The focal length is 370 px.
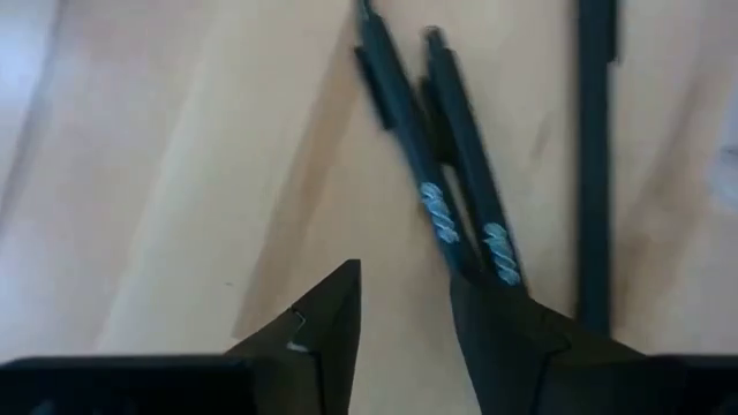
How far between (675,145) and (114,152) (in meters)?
0.197

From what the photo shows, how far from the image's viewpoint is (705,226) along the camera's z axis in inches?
4.87

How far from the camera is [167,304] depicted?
0.131 meters

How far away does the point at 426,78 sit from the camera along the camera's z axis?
128mm

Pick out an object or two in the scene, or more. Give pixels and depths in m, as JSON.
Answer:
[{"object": "dark pens", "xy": [444, 186], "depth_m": 0.122}]

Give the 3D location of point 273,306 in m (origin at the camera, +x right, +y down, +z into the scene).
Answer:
(-0.034, 0.033, 0.129)

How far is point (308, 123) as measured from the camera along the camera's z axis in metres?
0.131

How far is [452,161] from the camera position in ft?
0.410

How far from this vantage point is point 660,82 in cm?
12.6

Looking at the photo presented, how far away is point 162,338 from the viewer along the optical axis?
131 mm

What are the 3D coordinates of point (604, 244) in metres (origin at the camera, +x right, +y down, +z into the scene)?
(0.075, 0.011, 0.119)

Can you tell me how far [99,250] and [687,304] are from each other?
204 millimetres

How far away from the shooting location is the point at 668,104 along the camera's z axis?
0.126m

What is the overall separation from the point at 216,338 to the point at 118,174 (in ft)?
0.226

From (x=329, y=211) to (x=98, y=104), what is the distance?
0.094m
